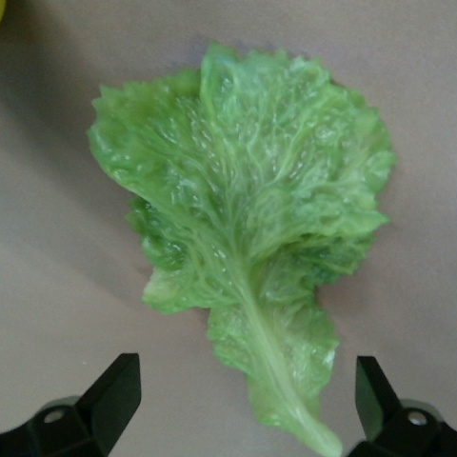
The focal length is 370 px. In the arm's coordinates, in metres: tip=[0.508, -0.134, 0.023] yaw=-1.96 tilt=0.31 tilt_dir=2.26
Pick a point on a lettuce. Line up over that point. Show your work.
Lettuce: pixel (255, 162)
Where the gripper would land: (251, 364)
Offset right in the picture ~ 0.003 m
Offset up in the picture ~ 0.089 m
Picture right, in the arm's axes = (cos(yaw), sin(yaw)) = (cos(-1.96), sin(-1.96)) = (-0.379, -0.925)
Picture up, in the arm's axes = (-sin(yaw), cos(yaw)) = (0.925, -0.379)
Move = offset right * picture right + offset up * picture up = 0.003 * (-0.379, -0.925) + 0.089 * (0.925, -0.379) = (0.081, -0.037) m
Goal = tip + move = (0.508, -0.134) + (0.081, -0.037) = (0.589, -0.171) m
Distance to move = sqrt(0.081**2 + (-0.037)**2) = 0.089 m
Lined up before moving (within 0.02 m)? 0.089 >= 0.02, so no
